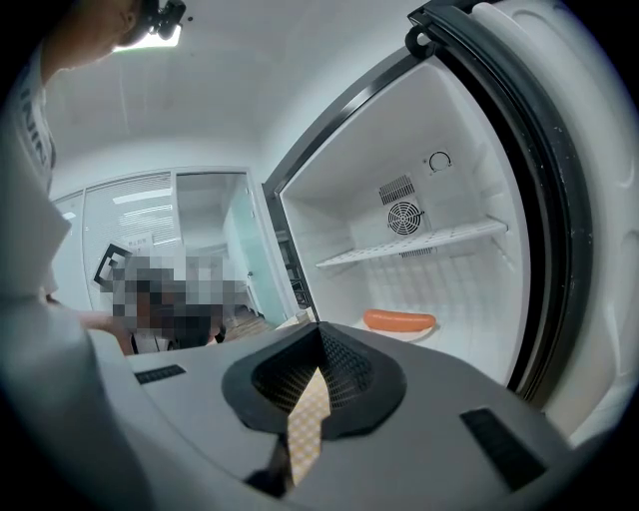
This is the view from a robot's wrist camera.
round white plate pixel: (x=413, y=334)
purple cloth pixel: no purple cloth in view
